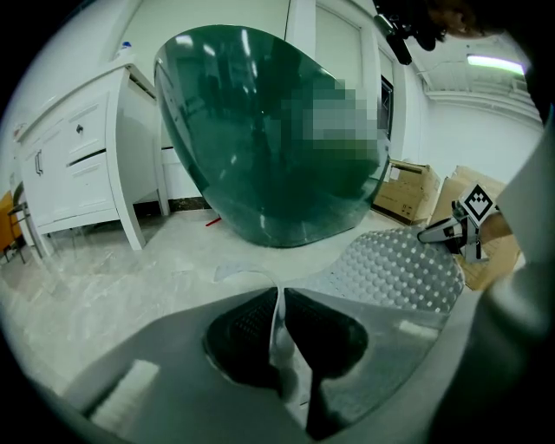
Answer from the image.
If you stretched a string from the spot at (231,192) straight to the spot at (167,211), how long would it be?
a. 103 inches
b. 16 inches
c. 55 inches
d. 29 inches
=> d
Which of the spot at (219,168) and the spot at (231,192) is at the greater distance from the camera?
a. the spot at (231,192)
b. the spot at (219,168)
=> a
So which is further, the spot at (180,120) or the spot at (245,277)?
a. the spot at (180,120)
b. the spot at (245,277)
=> b
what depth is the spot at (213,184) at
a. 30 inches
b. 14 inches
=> b
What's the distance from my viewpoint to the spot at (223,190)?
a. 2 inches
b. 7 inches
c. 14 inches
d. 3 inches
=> c
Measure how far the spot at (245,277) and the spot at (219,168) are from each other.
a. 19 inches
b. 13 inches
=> b
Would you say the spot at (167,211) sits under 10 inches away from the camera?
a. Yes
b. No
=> b
